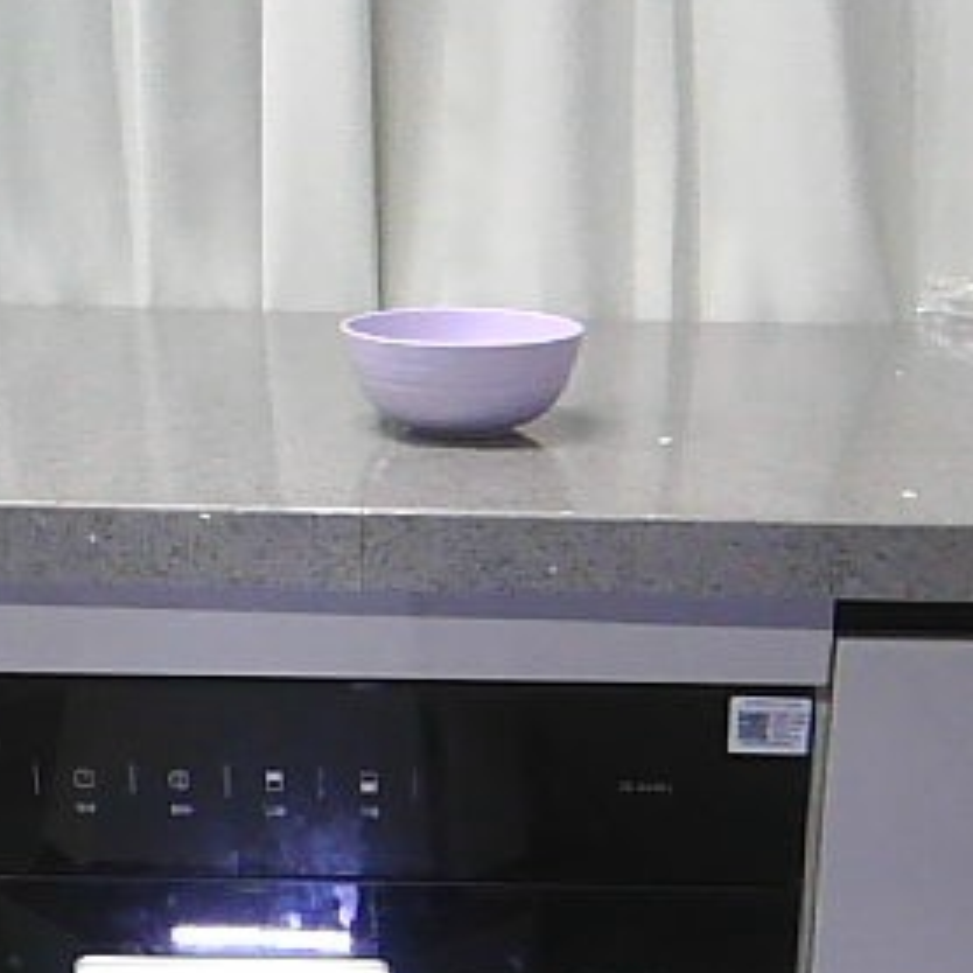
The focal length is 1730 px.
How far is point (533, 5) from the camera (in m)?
1.333
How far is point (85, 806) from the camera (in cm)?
86.9
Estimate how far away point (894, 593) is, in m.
0.807
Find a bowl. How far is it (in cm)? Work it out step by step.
Pixel: (439, 369)
Opposite edges: (358, 372), (568, 372)
Size in the image = 568 - 358 = 210 px
Actual size ~ 11.2 cm
Distance = focal length * actual size / size in the image = 1730 * 11.2 / 210 = 92.3 cm
